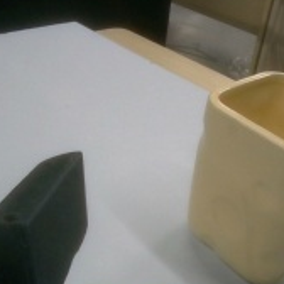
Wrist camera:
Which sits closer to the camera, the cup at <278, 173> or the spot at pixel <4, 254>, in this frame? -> Pretty sure it's the spot at pixel <4, 254>.
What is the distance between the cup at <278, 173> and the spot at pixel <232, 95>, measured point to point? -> ~6.0 cm
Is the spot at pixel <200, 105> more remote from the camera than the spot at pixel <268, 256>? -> Yes.
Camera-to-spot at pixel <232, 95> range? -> It's roughly 21.9 cm from the lens.
